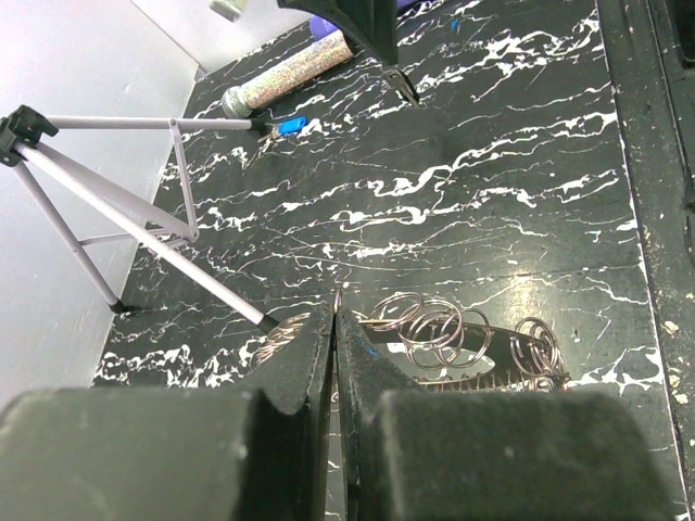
Does the gap between the lens and pixel x=19, y=151 exceed 30 in? (yes/no)
Answer:
no
Report the depth value at pixel x=371, y=397. (in inches) Roughly is fine. Just the number.
Answer:
3
Compute the norm of the vector from pixel x=402, y=128 to pixel x=580, y=344. (in inches) Roughly is fine. Just the number.
Answer:
12
How far does the camera sit from pixel x=213, y=152? (in inches) Roughly is fine. Just the number.
Answer:
28
Any idea how far pixel x=100, y=304 is from pixel x=215, y=359? (in inches) Roughly is fine. Just the number.
Answer:
11
Distance of pixel x=580, y=344 from the lens? (in inches) Roughly is fine. Just the number.
Answer:
12
